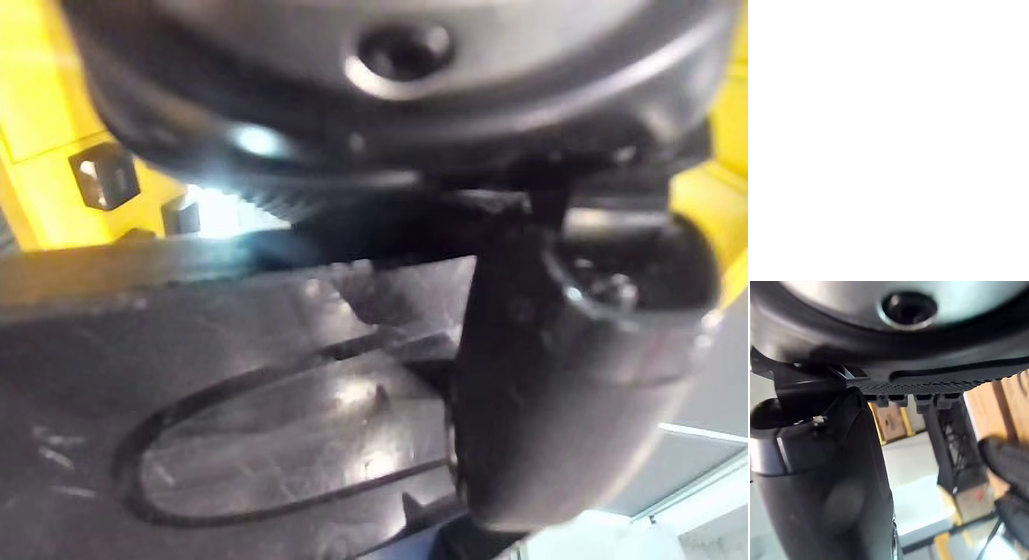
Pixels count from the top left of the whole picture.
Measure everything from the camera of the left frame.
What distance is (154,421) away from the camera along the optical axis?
0.062 m

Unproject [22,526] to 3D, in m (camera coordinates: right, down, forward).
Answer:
(-0.066, 0.041, 0.060)

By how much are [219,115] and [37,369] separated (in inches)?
1.81

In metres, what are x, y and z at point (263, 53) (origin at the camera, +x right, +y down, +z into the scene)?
(-0.014, -0.027, 0.038)

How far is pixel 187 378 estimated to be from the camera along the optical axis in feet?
0.198

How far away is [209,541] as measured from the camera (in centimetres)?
7.9

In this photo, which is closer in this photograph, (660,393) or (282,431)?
(660,393)

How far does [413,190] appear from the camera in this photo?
0.054m

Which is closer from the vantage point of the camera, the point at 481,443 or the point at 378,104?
the point at 378,104

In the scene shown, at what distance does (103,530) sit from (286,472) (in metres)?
0.036

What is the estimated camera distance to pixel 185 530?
0.246 feet

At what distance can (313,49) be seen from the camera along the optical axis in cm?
3.8

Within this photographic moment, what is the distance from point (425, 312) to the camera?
7.2 centimetres

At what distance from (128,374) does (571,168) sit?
0.245 feet

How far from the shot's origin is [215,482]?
0.073 metres

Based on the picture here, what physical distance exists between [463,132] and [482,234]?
0.022m

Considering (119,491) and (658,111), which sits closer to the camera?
(658,111)
